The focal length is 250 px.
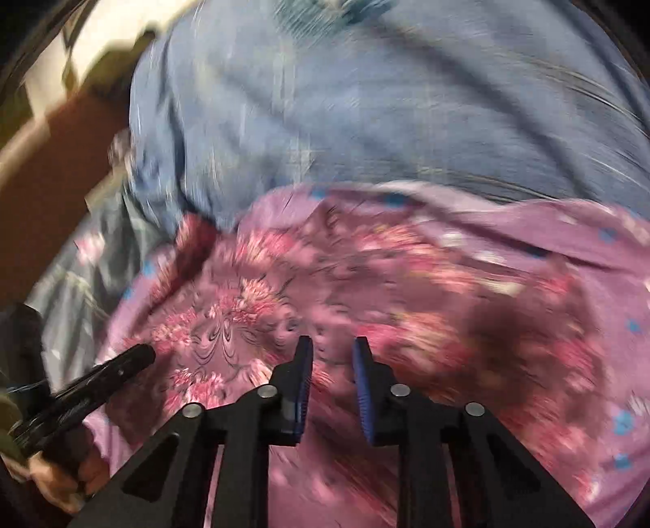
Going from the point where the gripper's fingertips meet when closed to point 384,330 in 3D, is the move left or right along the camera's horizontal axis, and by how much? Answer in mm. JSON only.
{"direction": "right", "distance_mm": 36}

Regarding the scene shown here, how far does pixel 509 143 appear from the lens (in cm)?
15.6

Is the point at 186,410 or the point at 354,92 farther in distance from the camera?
the point at 354,92

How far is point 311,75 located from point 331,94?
1.32 inches

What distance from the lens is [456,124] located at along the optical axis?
171mm

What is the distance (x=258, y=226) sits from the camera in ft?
0.886

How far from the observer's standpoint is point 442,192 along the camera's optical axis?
20.3 centimetres

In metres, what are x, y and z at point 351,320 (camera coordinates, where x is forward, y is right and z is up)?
(0.169, 0.016, -0.030)

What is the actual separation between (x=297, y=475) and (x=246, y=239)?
232 millimetres

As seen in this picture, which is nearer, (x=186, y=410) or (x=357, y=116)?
(x=186, y=410)

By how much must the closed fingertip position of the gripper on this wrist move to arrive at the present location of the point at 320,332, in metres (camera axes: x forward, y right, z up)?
(0.041, -0.006, -0.002)

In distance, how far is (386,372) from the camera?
0.087 m

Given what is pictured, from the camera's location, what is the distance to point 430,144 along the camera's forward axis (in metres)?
0.192

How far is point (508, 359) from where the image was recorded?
11.8cm

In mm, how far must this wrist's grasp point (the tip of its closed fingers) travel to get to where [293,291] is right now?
80

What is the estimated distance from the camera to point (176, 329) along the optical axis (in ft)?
0.680

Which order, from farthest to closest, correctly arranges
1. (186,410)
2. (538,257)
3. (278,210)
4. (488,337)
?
(278,210), (538,257), (488,337), (186,410)

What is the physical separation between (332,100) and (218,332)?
0.245 m

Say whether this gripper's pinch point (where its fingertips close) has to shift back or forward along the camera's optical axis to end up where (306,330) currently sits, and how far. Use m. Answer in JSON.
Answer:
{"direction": "forward", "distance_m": 0.044}

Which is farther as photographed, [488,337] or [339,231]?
[339,231]

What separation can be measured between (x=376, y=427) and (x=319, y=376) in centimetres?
9.1

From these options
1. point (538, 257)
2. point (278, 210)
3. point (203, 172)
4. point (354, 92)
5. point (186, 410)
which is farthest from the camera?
point (203, 172)

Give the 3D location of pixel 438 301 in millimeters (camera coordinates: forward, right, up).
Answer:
(158, 76, -17)

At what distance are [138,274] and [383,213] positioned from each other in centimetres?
36.4

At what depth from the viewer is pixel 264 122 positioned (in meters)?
0.241

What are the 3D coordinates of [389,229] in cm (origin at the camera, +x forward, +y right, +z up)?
(21.0, 5.4, 4.1)

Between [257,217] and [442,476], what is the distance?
0.953 ft
